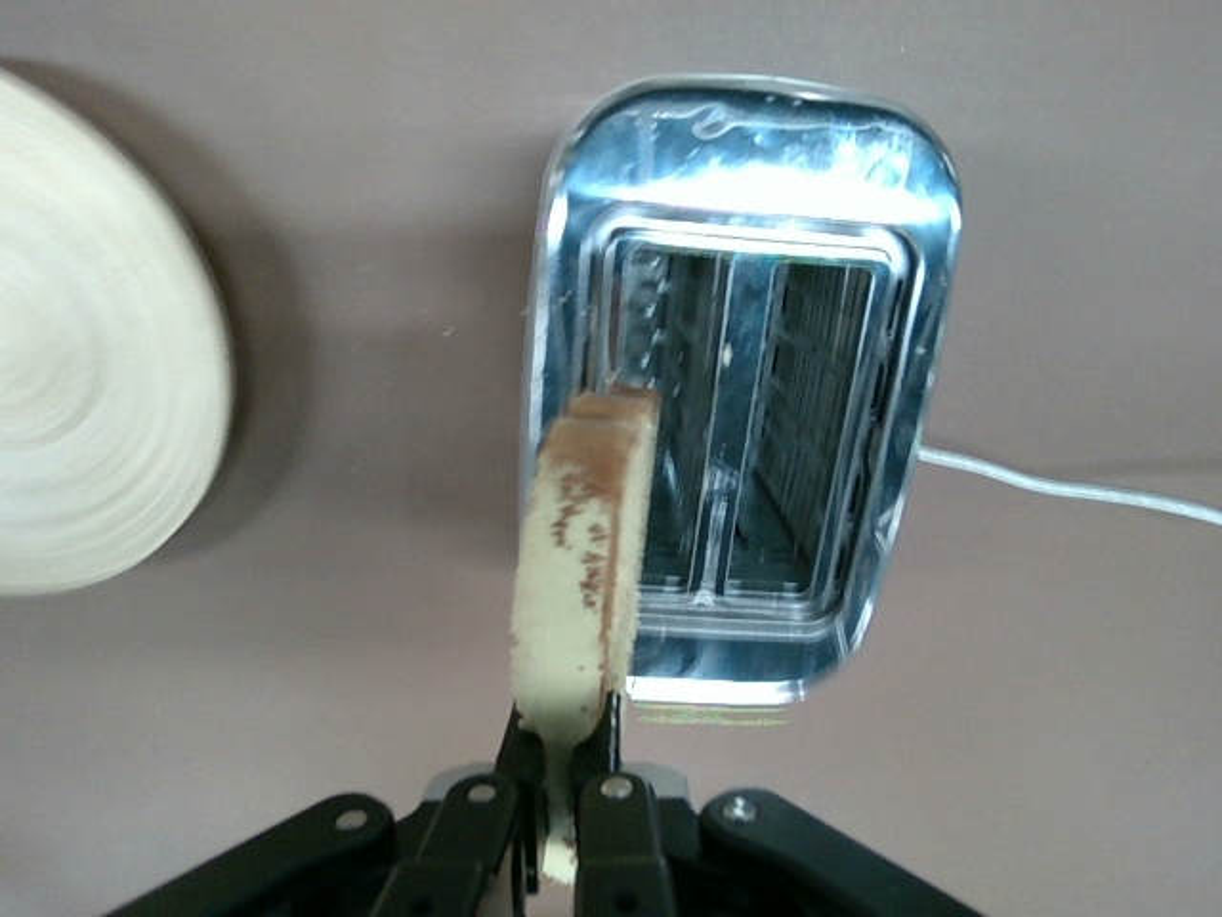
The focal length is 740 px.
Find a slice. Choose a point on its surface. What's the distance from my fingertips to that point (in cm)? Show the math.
Where the fingertips would meet: pixel (566, 730), depth: about 16.4 cm
Slice: pixel (577, 574), depth: about 13.0 cm
Ahead = object depth - fingertip depth = 13.0 - 16.4 = -3.4 cm
Right of the fingertips: about 0.4 cm
Down from the fingertips: about -4.0 cm
Distance = sqrt(ahead^2 + right^2 + down^2) = sqrt((-3.4)^2 + 0.4^2 + (-4.0)^2) = 5.3 cm
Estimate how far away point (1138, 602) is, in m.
0.53
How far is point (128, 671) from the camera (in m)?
0.53
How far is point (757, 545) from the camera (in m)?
0.36
